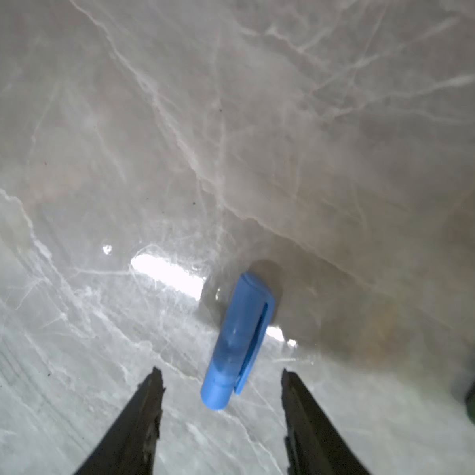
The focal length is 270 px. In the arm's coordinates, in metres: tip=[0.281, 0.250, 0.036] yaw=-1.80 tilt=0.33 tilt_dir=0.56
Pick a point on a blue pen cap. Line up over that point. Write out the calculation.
Blue pen cap: pixel (253, 302)
Spot straight below the gripper: (224, 363)
Gap right in the picture ≈ 0.010 m
Gap up in the picture ≈ 0.024 m
Picture right, in the arm's axes = (cos(yaw), sin(yaw)) = (cos(-1.80), sin(-1.80)) = (-0.227, -0.974)
Picture up, in the arm's axes = (-sin(yaw), cos(yaw)) = (0.974, -0.227)
Move = gap right × picture right + gap up × picture up = 0.010 × (-0.227, -0.974) + 0.024 × (0.974, -0.227) = (0.021, -0.015) m
Goal = tip + move = (0.281, 0.250) + (0.021, -0.015) = (0.302, 0.235) m
Length of the move = √(0.021² + (-0.015)²) = 0.026 m
Lined up already (within 0.02 m)? 0.026 ≥ 0.02, so no
